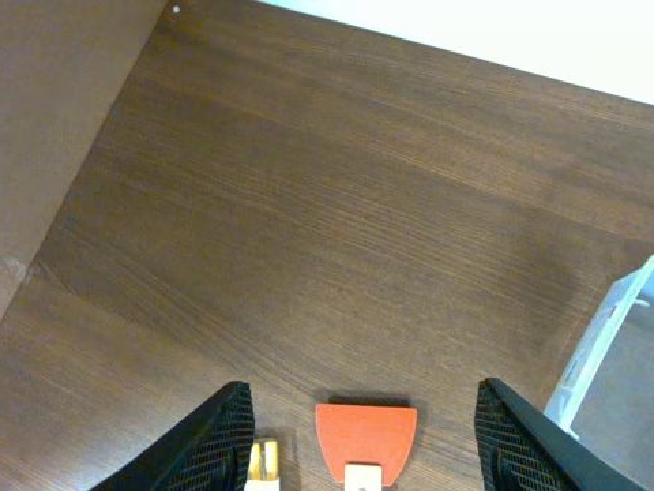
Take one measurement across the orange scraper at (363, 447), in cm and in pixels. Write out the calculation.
True size ≈ 8.5 cm
Endpoints: (322, 447), (410, 447)
Apparent size = 410 − 322 = 88 px
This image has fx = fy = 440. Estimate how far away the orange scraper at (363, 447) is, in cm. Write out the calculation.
Distance = focal length × true size / apparent size = 440 × 8.5 / 88 = 42.5 cm
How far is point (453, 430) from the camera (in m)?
0.43
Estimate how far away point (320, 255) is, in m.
0.48
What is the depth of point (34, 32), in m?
0.46
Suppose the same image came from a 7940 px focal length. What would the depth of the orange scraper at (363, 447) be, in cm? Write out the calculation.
Distance = focal length × true size / apparent size = 7940 × 8.5 / 88 = 766.9 cm
